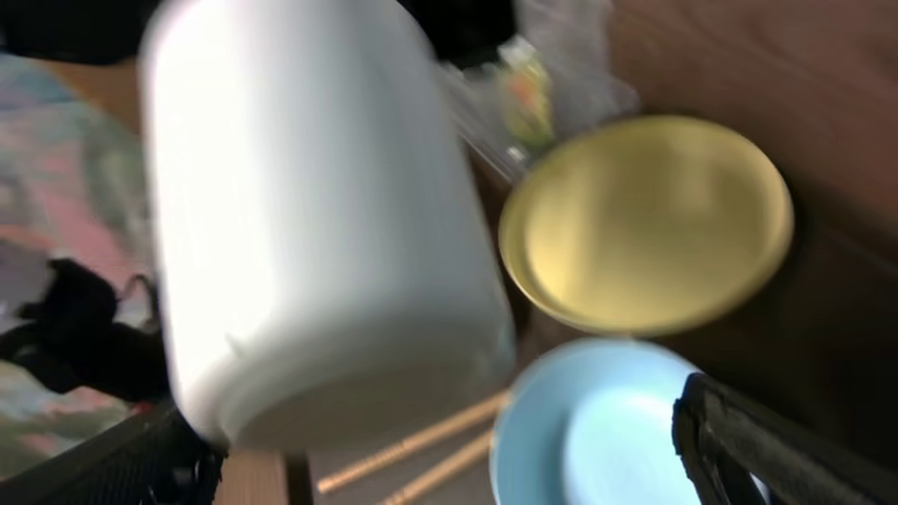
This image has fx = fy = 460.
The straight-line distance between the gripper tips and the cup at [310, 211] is 5 cm.
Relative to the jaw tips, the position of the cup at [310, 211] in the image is higher.
